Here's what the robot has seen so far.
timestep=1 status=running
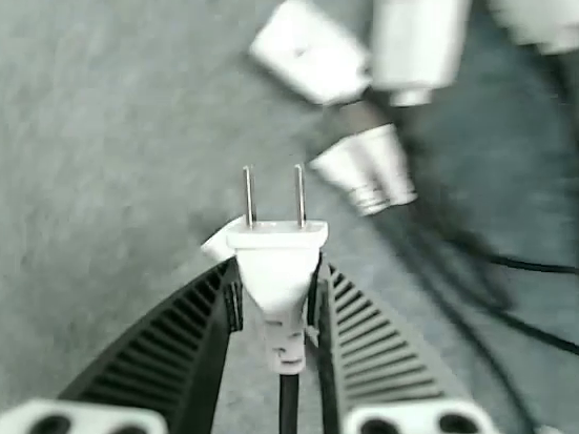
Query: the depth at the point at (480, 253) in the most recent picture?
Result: 236 mm.
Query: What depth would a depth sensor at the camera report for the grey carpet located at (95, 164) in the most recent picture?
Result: 279 mm.
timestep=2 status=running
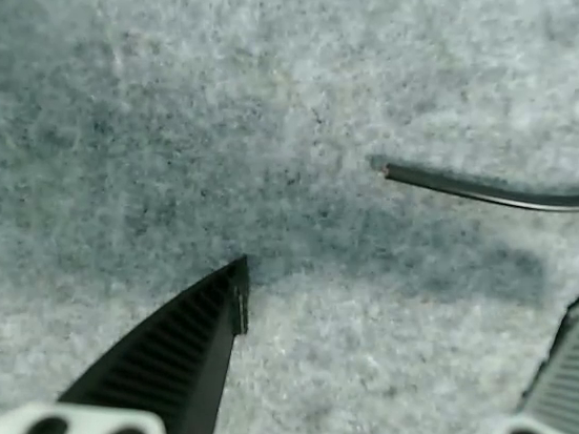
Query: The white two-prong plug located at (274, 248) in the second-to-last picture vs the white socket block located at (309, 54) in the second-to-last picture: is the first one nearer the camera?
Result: Yep.
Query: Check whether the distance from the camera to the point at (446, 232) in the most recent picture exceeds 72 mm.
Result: Yep.
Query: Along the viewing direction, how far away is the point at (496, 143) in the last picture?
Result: 108 mm.
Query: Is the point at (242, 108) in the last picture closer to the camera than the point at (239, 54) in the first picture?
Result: Yep.
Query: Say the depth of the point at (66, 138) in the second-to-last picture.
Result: 282 mm.
